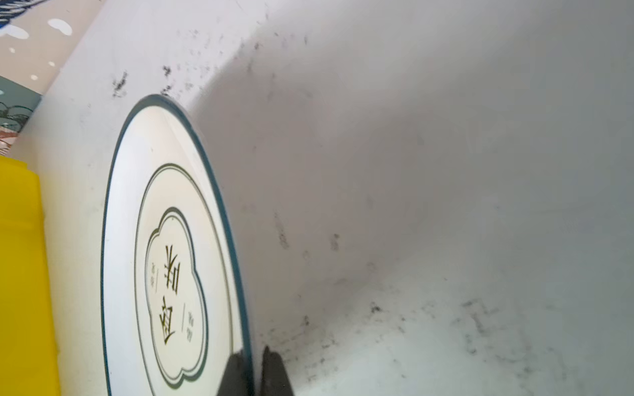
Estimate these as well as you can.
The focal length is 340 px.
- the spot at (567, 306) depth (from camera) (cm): 14
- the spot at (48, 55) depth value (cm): 40
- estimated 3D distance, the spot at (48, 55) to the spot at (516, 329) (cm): 56
